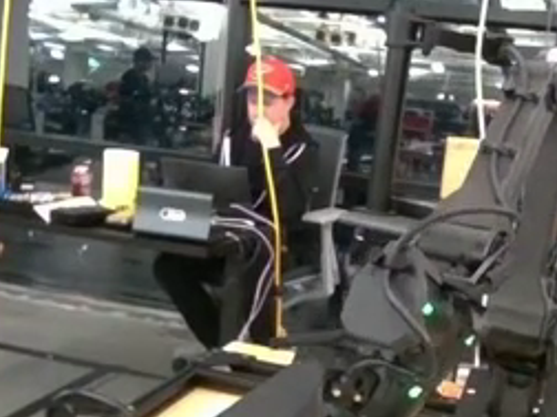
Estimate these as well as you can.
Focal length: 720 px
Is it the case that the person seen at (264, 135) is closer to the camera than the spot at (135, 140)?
yes
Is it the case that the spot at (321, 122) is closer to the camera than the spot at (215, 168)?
no
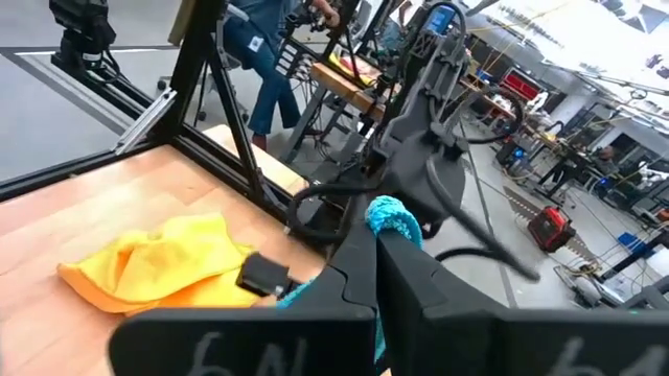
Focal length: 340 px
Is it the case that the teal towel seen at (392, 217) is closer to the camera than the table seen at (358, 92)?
yes
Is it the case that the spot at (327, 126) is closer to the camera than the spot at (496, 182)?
yes
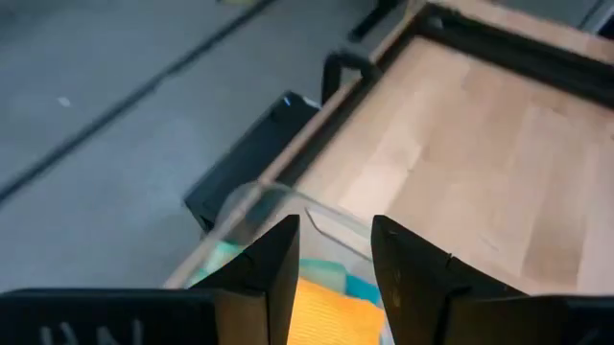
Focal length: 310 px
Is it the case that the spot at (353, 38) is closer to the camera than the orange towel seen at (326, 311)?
no
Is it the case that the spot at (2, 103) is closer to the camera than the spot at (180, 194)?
no
